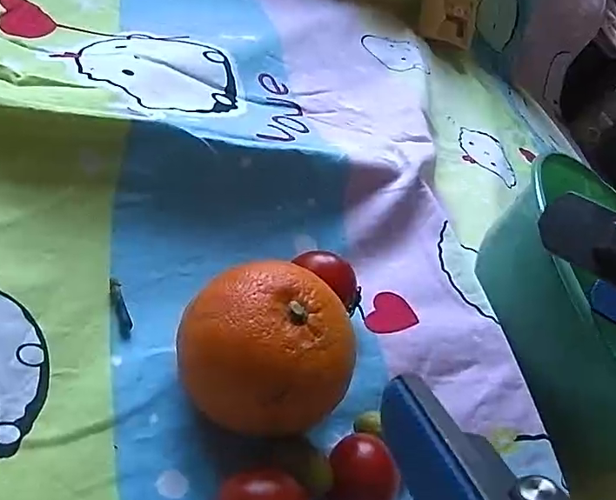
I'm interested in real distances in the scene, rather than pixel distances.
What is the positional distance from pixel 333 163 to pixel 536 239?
112 mm

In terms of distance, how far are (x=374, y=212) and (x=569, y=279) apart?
0.110 meters

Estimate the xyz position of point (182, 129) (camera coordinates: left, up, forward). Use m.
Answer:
(0.055, 0.054, 0.230)

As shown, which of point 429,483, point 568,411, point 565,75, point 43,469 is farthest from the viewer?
point 565,75

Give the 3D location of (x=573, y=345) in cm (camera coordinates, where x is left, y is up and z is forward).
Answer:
(-12.5, -4.3, 22.3)

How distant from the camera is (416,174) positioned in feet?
0.994

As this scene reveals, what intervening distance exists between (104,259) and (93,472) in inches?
3.41

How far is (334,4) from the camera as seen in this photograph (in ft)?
1.611

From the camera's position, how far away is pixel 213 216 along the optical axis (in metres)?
0.240

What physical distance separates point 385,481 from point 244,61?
0.875ft

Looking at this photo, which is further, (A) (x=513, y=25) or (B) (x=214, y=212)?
(A) (x=513, y=25)

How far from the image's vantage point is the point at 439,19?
1.856 feet

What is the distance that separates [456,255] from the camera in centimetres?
28.1

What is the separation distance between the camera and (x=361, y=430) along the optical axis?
207 mm

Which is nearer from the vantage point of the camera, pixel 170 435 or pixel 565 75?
pixel 170 435

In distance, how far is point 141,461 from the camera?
164 millimetres

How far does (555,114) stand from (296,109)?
63.8 cm

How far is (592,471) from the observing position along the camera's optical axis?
238mm

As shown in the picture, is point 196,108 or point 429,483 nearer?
point 429,483

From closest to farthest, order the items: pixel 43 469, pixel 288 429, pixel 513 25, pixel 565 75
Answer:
1. pixel 43 469
2. pixel 288 429
3. pixel 513 25
4. pixel 565 75

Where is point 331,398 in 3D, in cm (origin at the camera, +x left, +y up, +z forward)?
(-0.9, -4.9, 17.4)

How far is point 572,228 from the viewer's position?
0.464 feet

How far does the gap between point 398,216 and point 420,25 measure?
39.7 centimetres
